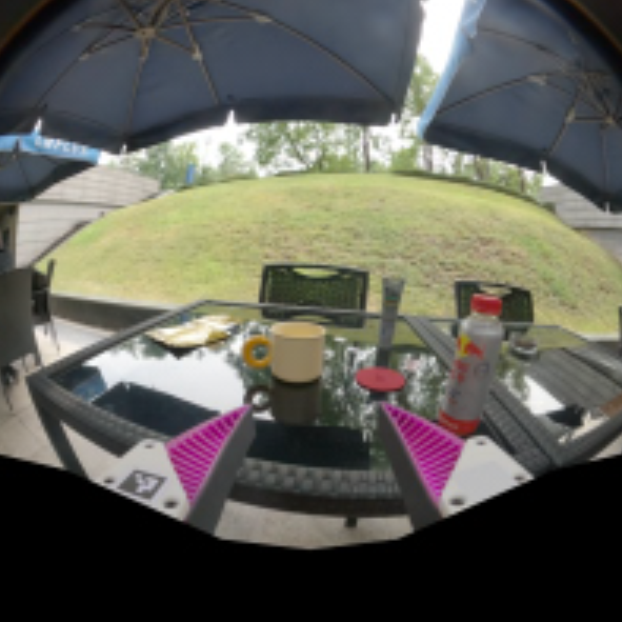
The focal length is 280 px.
Find the depth of the grassy slope at [336, 232].
Answer:
151 inches
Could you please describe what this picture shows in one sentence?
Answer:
A gripper with two magenta-ribbed fingers faces an outdoor table holding a cream mug, a red disc, a bottle and a few other items, with umbrellas overhead and a grassy hill behind.
Quick check: how far is the grassy slope at [336, 232] from the point at [181, 393]?
Answer:
147 inches
Has the point at [235, 336] got more than 44 inches of space between it and the camera? Reply YES or NO.
Answer:
NO
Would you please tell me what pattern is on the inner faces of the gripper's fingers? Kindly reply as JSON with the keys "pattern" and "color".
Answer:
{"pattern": "parallel ribs or stripes", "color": "magenta"}
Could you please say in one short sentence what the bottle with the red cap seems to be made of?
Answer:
It seems to be made of clear plastic.
